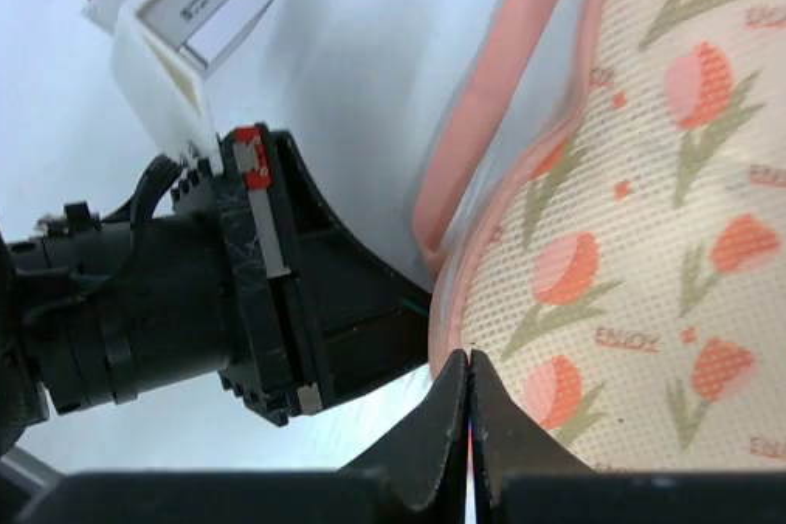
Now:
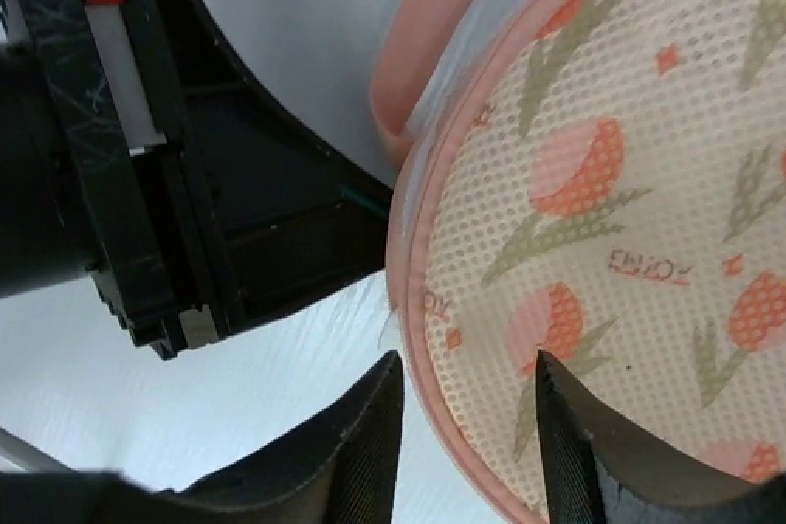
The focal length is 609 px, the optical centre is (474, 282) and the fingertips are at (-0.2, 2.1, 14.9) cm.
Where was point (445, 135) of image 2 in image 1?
[469, 251]
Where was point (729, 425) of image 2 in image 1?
[704, 464]
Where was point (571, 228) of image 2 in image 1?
[565, 313]
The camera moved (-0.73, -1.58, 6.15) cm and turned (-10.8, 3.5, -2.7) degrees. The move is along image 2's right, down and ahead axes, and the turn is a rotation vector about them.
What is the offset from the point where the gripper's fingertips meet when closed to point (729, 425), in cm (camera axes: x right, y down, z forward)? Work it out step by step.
In image 1: (704, 464)
Lens distortion: small
Corrected for the turn = (704, 464) rotated by (10.8, -3.5, 2.7) degrees = (649, 351)
Shift in x = 649 - 729 = -80 px
Pixels from centre = 649 - 474 = 175 px
Depth = (focal length * move right - pixels from centre * move ahead) / shift = (609 * (-0.73) - 175 * 6.15) / (-80) = (-444.57 - 1076.25) / (-80) = -1520.82 / (-80) = 19.0 cm
Right of the camera = (x - centre x) * depth / focal length = (729 - 474) * 19.0 / 609 = 8.0 cm
Down from the camera = (y - centre y) * depth / focal length = (425 - 282) * 19.0 / 609 = 4.5 cm
From the fingertips = (right, down, depth) - fingertips = (8.0, 4.5, 19.0) - (-0.2, 2.1, 14.9) = (8.2, 2.4, 4.1) cm
Is that point where the fingertips would close? no
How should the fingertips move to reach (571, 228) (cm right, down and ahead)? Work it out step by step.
In image 1: (565, 313)
Lens distortion: small
Corrected for the turn = (565, 313) rotated by (10.8, -3.5, 2.7) degrees = (529, 201)
Shift in x = 529 - 571 = -42 px
Pixels from centre = 529 - 474 = 55 px
Depth = (focal length * move right - pixels from centre * move ahead) / shift = (609 * (-0.73) - 55 * 6.15) / (-42) = (-444.57 - 338.25) / (-42) = -782.82 / (-42) = 18.6 cm
Right of the camera = (x - centre x) * depth / focal length = (571 - 474) * 18.6 / 609 = 3.0 cm
Down from the camera = (y - centre y) * depth / focal length = (228 - 282) * 18.6 / 609 = -1.6 cm
From the fingertips = (right, down, depth) - fingertips = (3.0, -1.6, 18.6) - (-0.2, 2.1, 14.9) = (3.2, -3.7, 3.7) cm
Is that point where the fingertips would close? no
